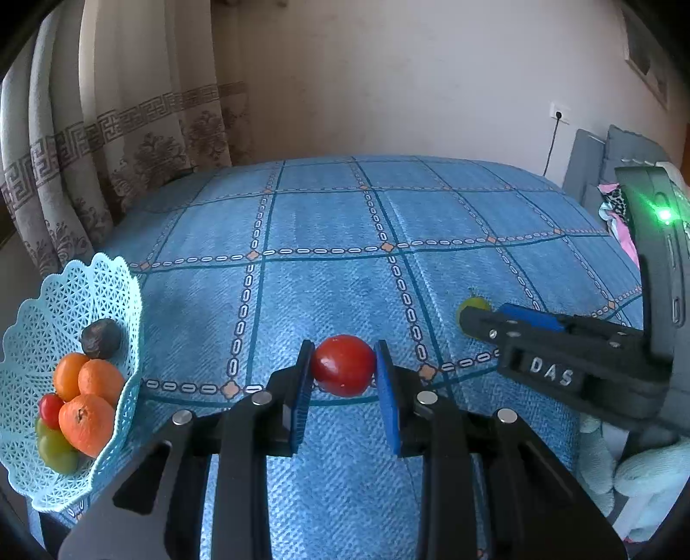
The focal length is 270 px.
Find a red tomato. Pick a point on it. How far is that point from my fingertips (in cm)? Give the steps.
Where the fingertips would meet: at (342, 352), depth ≈ 13.1 cm
Red tomato: at (343, 362), depth ≈ 10.5 cm
Forward = object depth - fingertip depth = 10.5 - 13.1 = -2.6 cm
Right of the fingertips ≈ 0.1 cm
Down from the fingertips ≈ -0.2 cm
Distance = √(forward² + right² + down²) = √((-2.6)² + 0.1² + (-0.2)²) = 2.6 cm
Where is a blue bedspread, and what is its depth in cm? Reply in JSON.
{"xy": [252, 261], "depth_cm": 23.0}
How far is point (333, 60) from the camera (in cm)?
73.9
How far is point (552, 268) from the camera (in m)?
0.229
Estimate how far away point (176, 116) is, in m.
0.384
